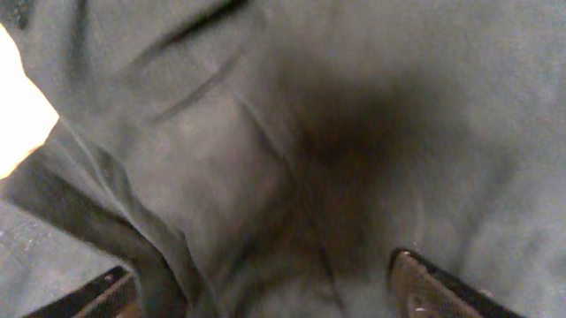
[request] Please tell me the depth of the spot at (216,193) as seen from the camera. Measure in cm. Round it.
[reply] 13 cm
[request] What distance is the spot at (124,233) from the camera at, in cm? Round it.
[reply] 15 cm
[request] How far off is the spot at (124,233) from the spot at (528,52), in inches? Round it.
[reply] 8 in
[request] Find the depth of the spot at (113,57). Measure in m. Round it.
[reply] 0.14 m
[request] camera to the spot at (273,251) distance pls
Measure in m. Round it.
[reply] 0.13 m
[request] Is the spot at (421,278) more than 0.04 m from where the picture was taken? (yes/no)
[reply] yes
